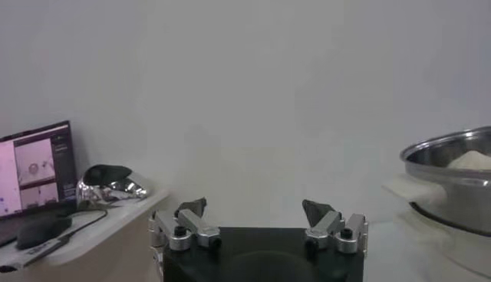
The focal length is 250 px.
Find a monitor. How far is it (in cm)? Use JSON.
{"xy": [38, 173], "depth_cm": 80.5}
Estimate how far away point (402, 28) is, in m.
0.638
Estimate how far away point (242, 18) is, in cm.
70.0
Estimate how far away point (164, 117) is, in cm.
75.1
